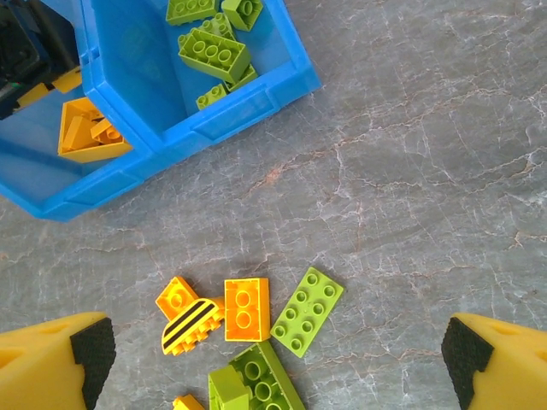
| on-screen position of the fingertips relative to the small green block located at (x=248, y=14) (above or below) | below |
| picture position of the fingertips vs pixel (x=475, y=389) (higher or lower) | higher |
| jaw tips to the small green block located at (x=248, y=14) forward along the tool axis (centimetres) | 31.6 |
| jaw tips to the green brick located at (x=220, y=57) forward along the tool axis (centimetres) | 26.9 |
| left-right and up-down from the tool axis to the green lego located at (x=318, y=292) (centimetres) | 3.2 right, 10.5 down |
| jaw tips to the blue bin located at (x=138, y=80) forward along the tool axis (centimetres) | 23.7 |
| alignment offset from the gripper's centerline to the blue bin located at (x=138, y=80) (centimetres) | 12.1 left, 4.1 up |
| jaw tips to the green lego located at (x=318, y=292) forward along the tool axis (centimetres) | 13.5 |
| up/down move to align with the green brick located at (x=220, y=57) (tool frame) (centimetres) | 5.8 up |
